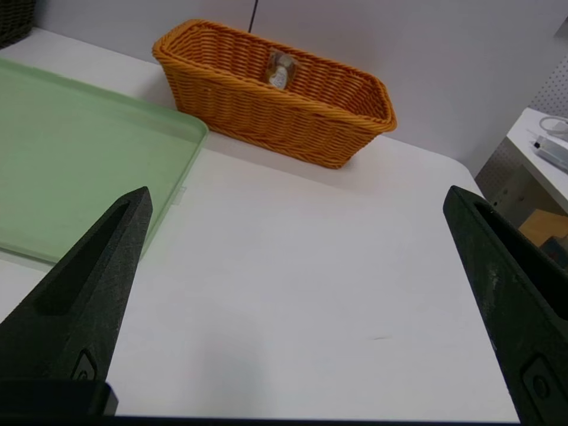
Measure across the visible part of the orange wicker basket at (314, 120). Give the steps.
Real span ≈ 26.2 cm
Opposite edges: (155, 57), (383, 131)
Span in pixels = √((383 − 155)² + (131 − 57)²) = 240 px
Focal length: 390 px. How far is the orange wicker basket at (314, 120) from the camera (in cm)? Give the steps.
Distance = focal length × real span / span in pixels = 390 × 26.2 / 240 = 42.6 cm
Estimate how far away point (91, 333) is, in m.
0.078
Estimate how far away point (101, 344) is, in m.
0.083
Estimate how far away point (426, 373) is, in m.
0.294
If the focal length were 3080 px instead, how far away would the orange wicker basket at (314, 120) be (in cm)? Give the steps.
Distance = focal length × real span / span in pixels = 3080 × 26.2 / 240 = 336.2 cm
